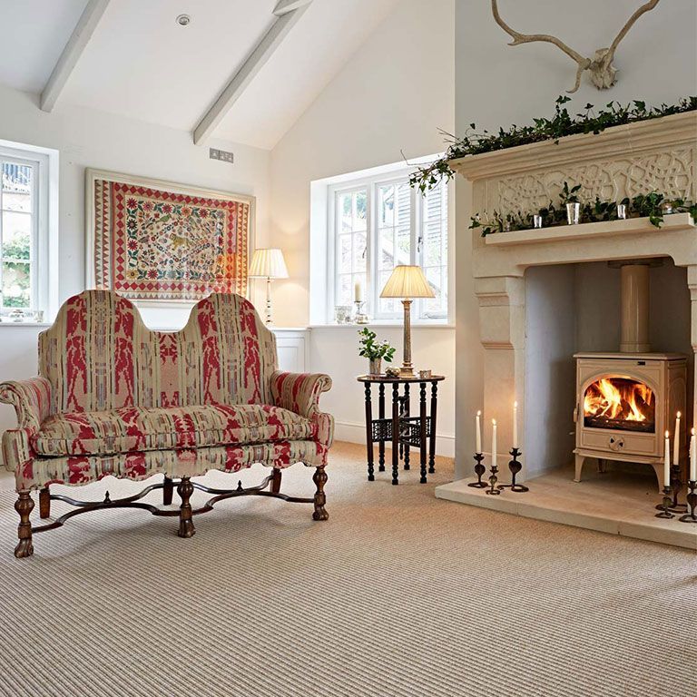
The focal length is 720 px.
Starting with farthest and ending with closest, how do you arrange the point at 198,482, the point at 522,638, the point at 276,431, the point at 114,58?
the point at 114,58 → the point at 198,482 → the point at 276,431 → the point at 522,638

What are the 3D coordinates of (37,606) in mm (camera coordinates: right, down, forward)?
(-999, 830, 2328)

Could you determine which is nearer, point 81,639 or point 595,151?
point 81,639

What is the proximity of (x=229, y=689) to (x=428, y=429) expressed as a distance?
3.28 meters

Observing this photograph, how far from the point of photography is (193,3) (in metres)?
4.80

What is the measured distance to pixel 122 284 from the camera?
551 cm

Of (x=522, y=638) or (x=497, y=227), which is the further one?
(x=497, y=227)

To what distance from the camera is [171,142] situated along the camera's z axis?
19.1 feet

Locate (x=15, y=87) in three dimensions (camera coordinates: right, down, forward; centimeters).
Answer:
(-228, -179, 496)

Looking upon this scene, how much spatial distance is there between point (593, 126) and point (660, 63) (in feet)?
1.62

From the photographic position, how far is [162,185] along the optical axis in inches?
225

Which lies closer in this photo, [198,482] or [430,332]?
[198,482]

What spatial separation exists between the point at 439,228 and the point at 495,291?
5.50 feet

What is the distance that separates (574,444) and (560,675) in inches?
104

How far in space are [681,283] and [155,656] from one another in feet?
10.5

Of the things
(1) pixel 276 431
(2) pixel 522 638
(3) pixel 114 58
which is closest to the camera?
(2) pixel 522 638

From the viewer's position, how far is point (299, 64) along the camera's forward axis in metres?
5.63

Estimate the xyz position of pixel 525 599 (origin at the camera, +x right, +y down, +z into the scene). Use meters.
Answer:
(0.58, 0.82, 2.38)

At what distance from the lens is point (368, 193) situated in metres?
5.95

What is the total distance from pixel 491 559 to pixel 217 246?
4034 mm

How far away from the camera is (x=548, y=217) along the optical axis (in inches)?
141

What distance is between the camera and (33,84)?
197 inches

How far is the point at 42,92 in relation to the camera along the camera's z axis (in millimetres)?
5066
